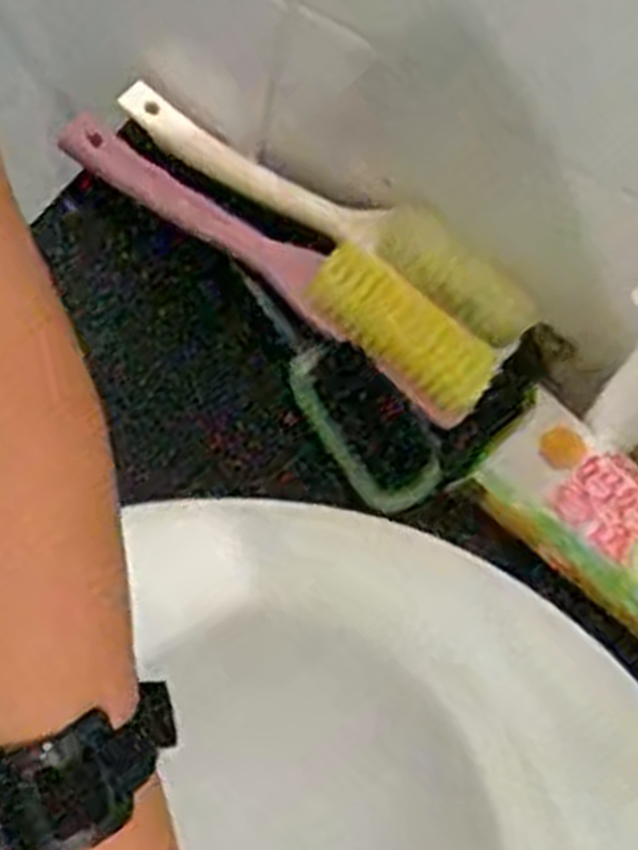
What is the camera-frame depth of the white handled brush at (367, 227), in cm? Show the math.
Edge pixels: (133, 82), (533, 326)
Real size parallel to the image plane ≈ 21.7 cm
Size in pixels = sqrt((533 - 133)^2 + (326 - 82)^2) = 469 px
Focal length ≈ 1190 px
Depth = focal length * real size / size in pixels = 1190 * 21.7 / 469 = 55.1 cm
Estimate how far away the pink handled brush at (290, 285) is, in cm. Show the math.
Edge pixels: (67, 123), (466, 413)
Real size parallel to the image plane ≈ 23.0 cm
Size in pixels = sqrt((466 - 67)^2 + (413 - 123)^2) = 493 px
Depth = focal length * real size / size in pixels = 1190 * 23.0 / 493 = 55.5 cm
